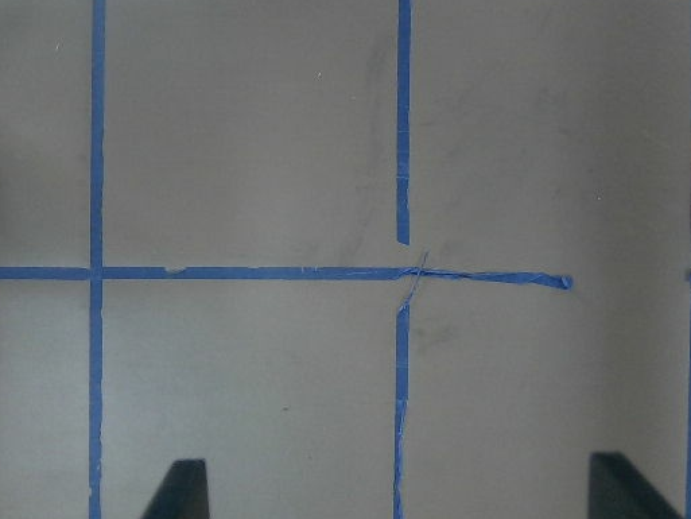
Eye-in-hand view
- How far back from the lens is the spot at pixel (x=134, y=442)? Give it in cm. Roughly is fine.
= 51
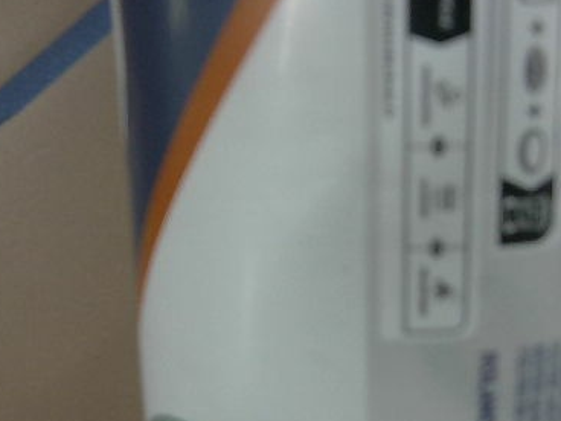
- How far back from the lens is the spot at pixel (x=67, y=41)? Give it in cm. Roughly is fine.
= 24
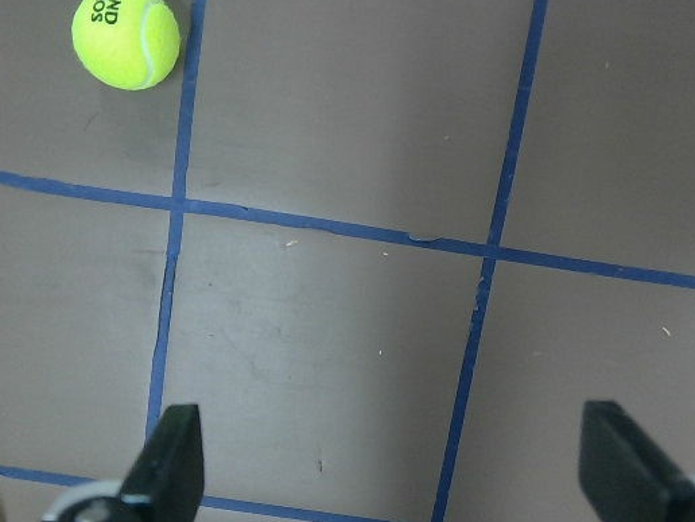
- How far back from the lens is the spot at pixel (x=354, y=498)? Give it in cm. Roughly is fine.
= 52
